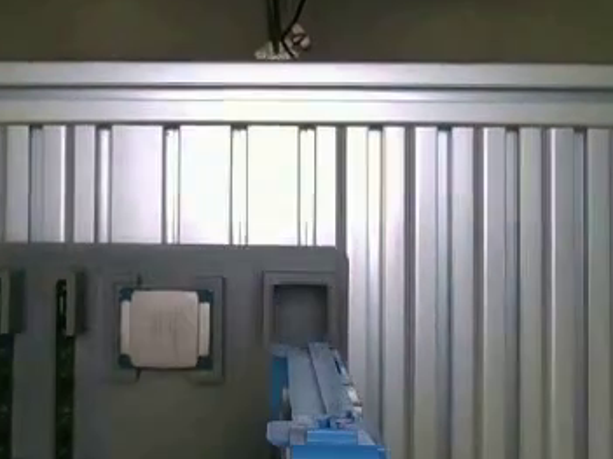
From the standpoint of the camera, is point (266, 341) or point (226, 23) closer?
point (266, 341)

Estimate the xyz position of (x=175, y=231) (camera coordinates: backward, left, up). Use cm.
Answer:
(-39.5, 7.6, -0.1)

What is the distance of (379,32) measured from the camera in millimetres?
1229

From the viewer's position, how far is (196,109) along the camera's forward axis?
397mm

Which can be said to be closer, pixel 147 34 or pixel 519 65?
pixel 519 65

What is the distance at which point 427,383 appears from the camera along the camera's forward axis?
398 mm

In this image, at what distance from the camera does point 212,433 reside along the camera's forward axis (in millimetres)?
382

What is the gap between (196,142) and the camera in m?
0.397

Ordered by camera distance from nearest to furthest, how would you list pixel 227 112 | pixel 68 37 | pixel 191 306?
pixel 191 306 < pixel 227 112 < pixel 68 37

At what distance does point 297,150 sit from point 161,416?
169mm

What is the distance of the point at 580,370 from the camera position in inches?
15.87

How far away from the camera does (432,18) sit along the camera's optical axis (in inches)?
48.66

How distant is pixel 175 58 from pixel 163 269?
0.911m

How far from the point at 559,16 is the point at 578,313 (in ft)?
3.271

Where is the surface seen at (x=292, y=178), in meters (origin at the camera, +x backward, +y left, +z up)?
(-0.399, 0.009, 0.029)

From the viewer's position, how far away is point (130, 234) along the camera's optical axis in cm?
39.3

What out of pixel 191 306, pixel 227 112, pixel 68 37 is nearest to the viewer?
pixel 191 306

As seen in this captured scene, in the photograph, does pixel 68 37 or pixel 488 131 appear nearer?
pixel 488 131

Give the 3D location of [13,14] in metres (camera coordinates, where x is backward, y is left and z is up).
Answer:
(-1.210, 0.529, 0.387)

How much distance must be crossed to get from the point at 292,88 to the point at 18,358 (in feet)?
0.720

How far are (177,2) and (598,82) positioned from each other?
0.967 m

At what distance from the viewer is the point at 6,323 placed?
0.357 metres

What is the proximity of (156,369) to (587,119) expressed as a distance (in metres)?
0.286
